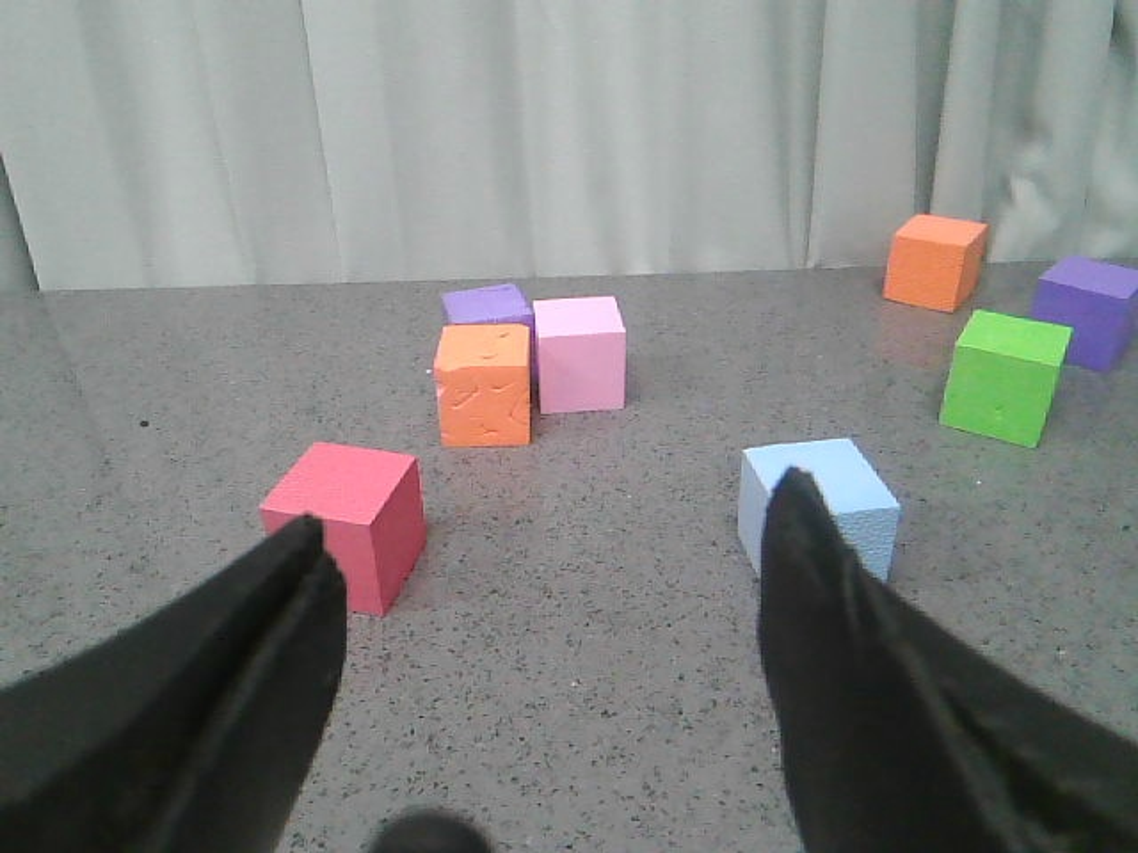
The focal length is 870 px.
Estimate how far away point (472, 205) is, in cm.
80.3
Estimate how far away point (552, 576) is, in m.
0.472
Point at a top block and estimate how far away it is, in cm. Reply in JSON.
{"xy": [937, 249], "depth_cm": 72.0}
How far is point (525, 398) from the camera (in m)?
0.565
